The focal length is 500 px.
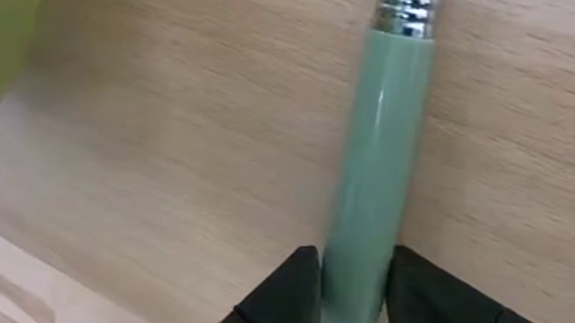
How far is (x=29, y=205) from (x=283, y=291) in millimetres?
103

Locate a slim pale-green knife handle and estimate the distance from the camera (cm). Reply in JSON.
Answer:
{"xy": [383, 145], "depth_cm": 8.6}

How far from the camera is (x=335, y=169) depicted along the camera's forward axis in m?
0.104

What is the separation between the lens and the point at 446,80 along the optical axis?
0.088 meters

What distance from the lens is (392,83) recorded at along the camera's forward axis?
8.4 centimetres

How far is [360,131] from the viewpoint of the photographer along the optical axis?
0.087 meters

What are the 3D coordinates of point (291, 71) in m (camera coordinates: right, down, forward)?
(0.001, -0.018, 0.102)

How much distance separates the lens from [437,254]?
9.8 centimetres

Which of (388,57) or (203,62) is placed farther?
(203,62)

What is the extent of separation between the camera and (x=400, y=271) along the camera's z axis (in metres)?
0.094

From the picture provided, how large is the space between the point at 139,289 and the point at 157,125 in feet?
0.163

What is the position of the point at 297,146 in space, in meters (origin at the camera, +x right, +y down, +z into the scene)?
(0.002, -0.003, 0.106)

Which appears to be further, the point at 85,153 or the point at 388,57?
the point at 85,153

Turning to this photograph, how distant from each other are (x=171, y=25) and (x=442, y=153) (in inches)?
2.53

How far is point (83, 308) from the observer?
0.154 meters

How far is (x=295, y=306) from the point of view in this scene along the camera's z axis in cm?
7.5

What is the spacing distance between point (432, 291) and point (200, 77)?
2.62 inches
